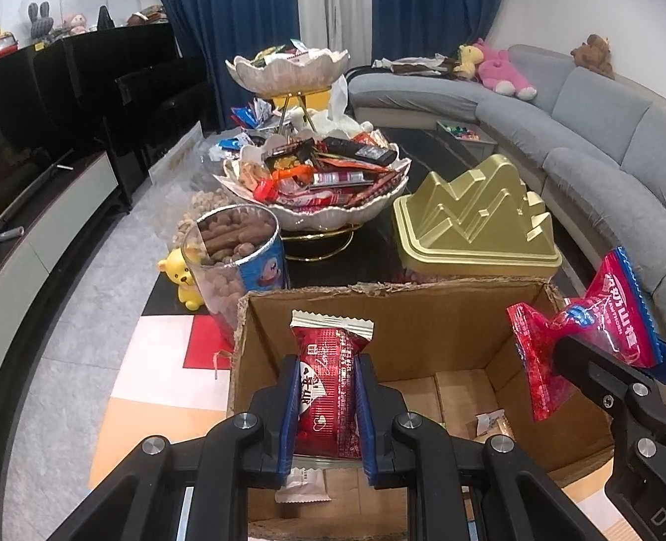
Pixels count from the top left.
Question: Give the range difference of the box at (395,341) relative to the packet at (330,385). Give it in millimeters. No need to be exact.
Answer: Roughly 134 mm farther from the camera.

Question: Is the tiered dish at (315,187) nearer than 200 mm to the camera or not?
Answer: No

Question: Quick one: depth of point (408,394) in millimeters? No need to be exact.
Answer: About 285 mm.

